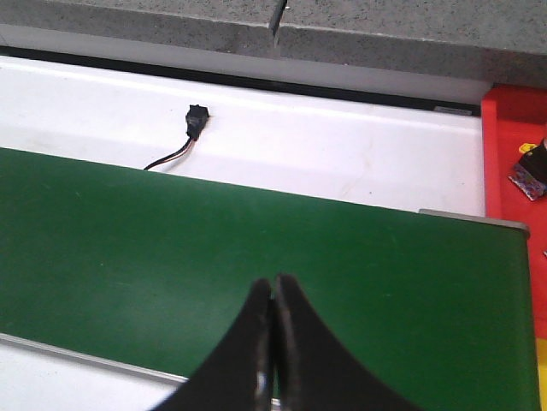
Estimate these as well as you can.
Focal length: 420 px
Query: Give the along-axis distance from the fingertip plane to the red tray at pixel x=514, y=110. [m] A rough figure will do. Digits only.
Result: 0.34
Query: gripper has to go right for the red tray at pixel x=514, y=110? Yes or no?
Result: Yes
